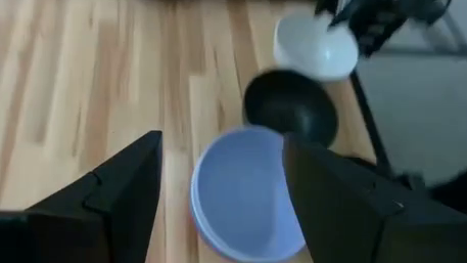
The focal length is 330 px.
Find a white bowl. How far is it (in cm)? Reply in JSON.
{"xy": [315, 48], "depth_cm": 62.5}
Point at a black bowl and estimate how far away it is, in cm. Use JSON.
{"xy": [288, 103], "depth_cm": 56.2}
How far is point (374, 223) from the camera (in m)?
0.06
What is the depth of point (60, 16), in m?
0.62
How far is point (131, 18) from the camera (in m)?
0.65
